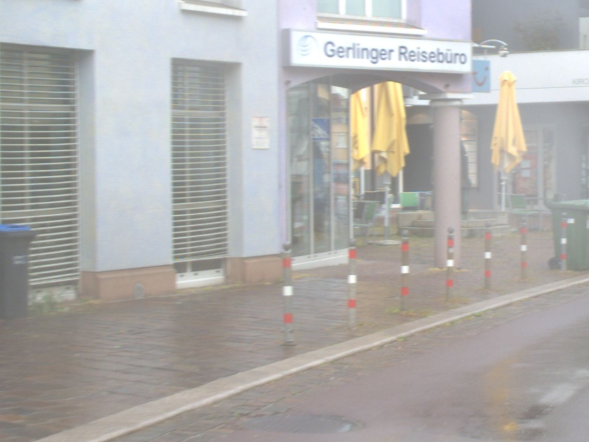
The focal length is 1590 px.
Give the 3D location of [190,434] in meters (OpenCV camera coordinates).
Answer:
(-0.62, 1.27, 9.53)

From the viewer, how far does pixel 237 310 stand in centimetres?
1687

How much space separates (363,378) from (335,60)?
32.8ft

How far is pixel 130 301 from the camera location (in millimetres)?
17878

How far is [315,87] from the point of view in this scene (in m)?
23.6

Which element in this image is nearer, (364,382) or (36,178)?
(364,382)

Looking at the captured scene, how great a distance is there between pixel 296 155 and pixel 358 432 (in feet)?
39.3

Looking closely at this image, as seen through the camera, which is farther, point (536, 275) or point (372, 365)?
point (536, 275)

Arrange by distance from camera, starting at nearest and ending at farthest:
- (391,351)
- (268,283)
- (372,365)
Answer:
(372,365) → (391,351) → (268,283)

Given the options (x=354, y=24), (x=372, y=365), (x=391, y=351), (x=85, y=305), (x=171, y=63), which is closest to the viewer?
(x=372, y=365)

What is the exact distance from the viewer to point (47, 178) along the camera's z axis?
57.4 ft

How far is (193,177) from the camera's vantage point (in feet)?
65.3

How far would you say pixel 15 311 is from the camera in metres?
15.8

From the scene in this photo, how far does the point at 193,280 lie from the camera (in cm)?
1966

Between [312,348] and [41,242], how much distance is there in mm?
3621

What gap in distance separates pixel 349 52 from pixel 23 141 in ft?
19.7

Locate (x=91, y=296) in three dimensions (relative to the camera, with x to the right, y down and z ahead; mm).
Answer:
(-2300, 850, 18087)

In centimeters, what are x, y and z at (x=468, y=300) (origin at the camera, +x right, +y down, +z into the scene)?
(204, 93, 1863)

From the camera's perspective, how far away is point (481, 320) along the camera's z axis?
17087 millimetres

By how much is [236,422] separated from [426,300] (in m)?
8.74

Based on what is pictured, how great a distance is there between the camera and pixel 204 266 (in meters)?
19.9

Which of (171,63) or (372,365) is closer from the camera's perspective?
(372,365)

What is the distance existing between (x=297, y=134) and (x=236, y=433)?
12.1m
